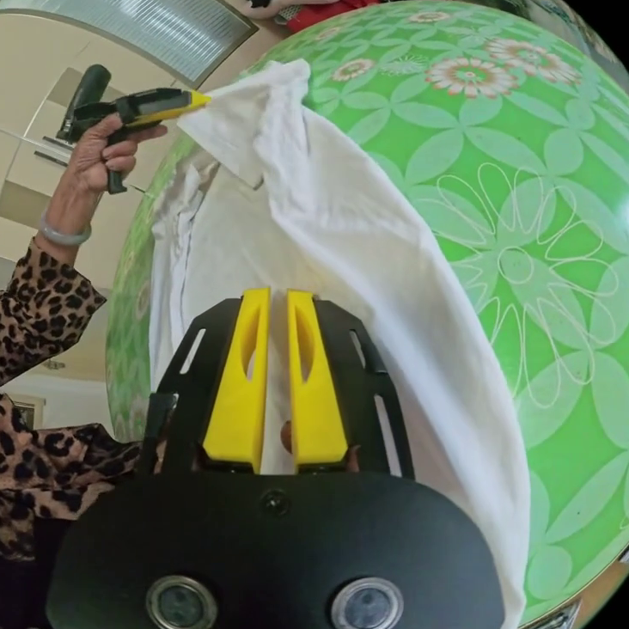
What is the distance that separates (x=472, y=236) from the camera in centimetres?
14.0

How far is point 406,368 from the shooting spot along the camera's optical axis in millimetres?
130

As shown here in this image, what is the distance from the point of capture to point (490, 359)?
11.6 cm

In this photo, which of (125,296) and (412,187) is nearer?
(412,187)

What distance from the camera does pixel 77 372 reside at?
1.39 m

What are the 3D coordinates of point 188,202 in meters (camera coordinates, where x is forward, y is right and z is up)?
(0.343, -0.207, 0.193)

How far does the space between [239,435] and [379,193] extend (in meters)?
0.18

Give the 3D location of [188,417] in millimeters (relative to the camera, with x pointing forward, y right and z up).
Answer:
(61, -37, -31)

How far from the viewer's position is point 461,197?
0.482ft

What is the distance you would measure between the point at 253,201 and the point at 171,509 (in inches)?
11.21

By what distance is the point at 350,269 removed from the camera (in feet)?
0.54

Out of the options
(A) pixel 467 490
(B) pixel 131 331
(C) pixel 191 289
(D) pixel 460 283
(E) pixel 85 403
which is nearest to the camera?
(A) pixel 467 490

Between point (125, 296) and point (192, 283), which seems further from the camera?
point (125, 296)

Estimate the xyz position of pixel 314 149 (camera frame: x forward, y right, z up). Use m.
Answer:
(0.211, 0.005, 0.167)

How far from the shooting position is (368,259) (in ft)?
0.53

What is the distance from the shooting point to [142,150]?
27.55 inches

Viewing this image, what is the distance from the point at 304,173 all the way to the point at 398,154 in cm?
8.9

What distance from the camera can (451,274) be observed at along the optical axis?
13.6cm

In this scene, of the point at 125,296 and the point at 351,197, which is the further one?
the point at 125,296

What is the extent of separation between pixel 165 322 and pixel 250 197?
20.9cm

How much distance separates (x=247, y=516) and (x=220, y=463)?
0.066ft

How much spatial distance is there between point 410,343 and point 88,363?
2.43 meters

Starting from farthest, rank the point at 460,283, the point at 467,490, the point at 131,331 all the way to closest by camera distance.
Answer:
1. the point at 131,331
2. the point at 460,283
3. the point at 467,490
